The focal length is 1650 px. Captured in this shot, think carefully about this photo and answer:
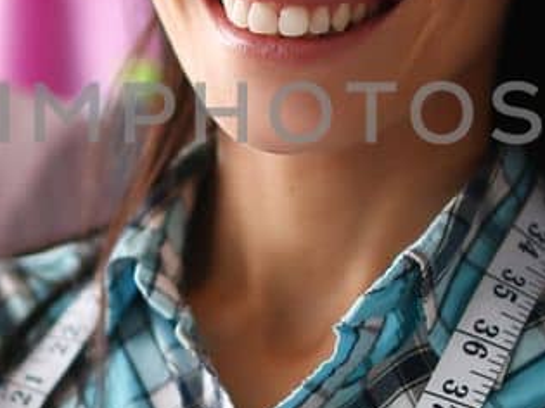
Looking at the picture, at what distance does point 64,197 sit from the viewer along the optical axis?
1.08 metres

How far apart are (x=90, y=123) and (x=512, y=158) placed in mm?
445

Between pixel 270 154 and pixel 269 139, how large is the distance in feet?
0.14

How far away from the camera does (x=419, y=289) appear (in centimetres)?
65

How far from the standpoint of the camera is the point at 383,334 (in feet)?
2.10

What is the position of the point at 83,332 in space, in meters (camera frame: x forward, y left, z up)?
(0.69, 0.08, -0.05)

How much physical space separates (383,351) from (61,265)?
17 cm

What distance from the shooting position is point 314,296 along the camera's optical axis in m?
0.69

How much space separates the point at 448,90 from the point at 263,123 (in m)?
0.08

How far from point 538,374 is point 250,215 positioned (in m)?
0.14

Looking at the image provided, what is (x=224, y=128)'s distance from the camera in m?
0.65

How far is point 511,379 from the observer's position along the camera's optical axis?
63cm

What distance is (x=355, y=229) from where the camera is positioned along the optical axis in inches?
26.8

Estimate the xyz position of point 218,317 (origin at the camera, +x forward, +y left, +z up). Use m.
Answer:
(0.71, 0.02, -0.05)

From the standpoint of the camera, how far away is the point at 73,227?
1089 mm

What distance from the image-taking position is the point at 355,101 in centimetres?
62

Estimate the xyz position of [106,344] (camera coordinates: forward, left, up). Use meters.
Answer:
(0.68, 0.07, -0.06)

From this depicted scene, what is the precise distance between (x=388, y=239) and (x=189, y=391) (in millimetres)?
102
